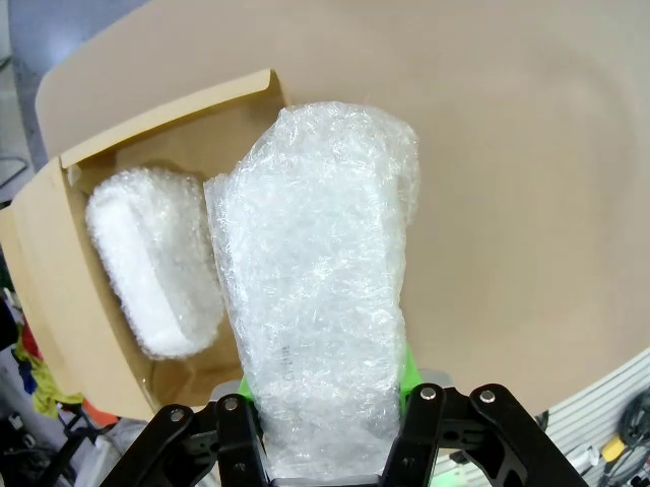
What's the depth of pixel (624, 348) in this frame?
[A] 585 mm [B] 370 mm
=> B
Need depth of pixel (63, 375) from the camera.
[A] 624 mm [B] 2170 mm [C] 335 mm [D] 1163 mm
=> C
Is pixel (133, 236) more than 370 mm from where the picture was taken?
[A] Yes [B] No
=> B
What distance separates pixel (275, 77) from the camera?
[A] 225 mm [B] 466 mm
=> A
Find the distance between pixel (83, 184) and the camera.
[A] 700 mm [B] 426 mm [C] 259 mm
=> C
